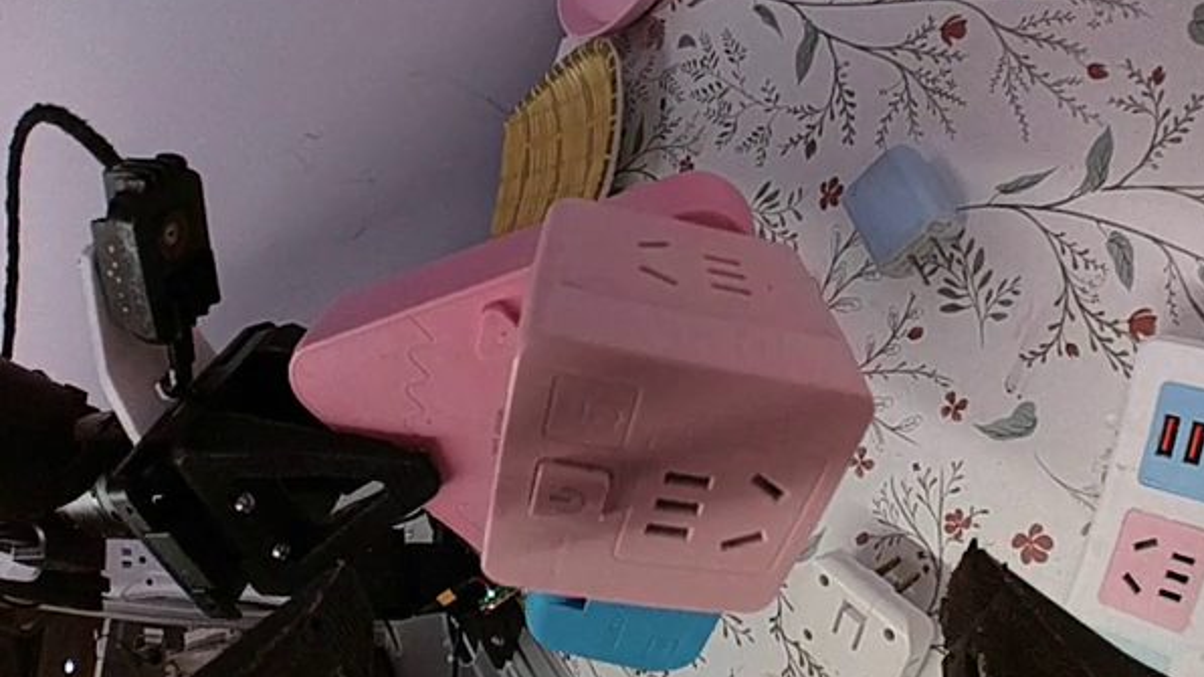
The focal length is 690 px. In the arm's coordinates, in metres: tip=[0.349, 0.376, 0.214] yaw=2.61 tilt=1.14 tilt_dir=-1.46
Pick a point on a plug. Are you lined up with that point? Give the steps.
Plug: at (873, 637)
Spot straight below the gripper: (1094, 514)
Offset right in the image ≈ -0.089 m
Offset up in the image ≈ -0.041 m
Image right, in the arm's axes = (cos(yaw), sin(yaw)) = (cos(2.61), sin(2.61)) = (-0.862, 0.507)
Image up, in the arm's axes = (-sin(yaw), cos(yaw)) = (-0.507, -0.862)
Move = offset right * image right + offset up * image up = -0.089 * (-0.862, 0.507) + (-0.041) * (-0.507, -0.862) = (0.098, -0.010) m
Goal = tip + move = (0.349, 0.376) + (0.098, -0.010) = (0.447, 0.366) m
Length of the move = sqrt(0.098^2 + (-0.010)^2) = 0.099 m
Lined up (within 0.02 m)? 0.099 >= 0.02, so no
